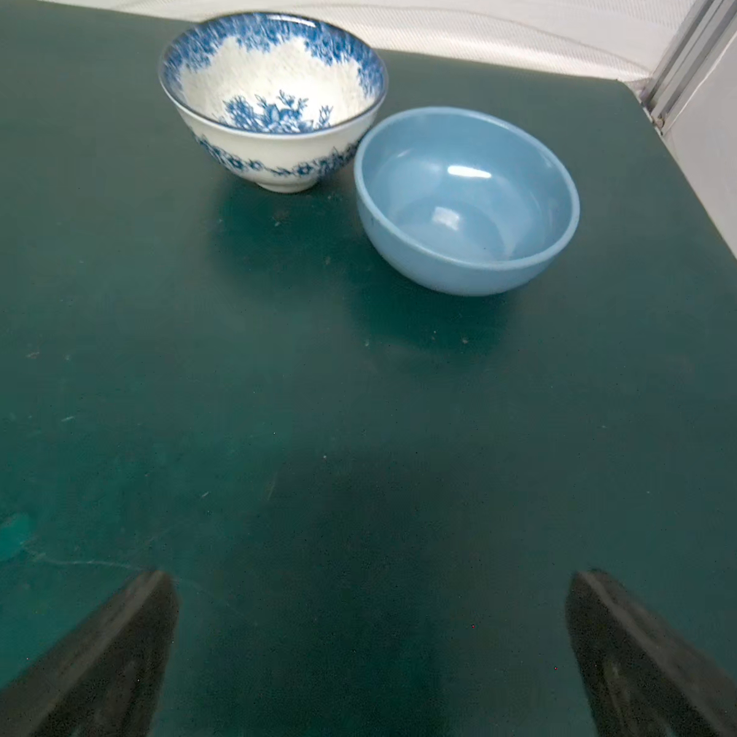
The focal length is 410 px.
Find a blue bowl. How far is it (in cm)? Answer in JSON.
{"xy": [464, 198], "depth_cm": 26.5}
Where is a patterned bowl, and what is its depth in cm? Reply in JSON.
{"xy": [272, 96], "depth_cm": 26.7}
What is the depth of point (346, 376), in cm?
20.4
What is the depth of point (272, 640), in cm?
14.6
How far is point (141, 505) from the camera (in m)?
0.16
